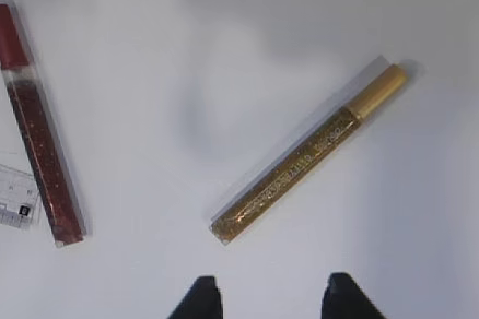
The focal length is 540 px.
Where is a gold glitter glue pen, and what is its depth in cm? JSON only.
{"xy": [333, 132], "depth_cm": 27.7}
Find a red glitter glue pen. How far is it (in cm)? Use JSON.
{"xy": [22, 81], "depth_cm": 28.6}
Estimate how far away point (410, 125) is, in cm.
28.4
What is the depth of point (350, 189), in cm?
29.2
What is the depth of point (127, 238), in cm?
30.5
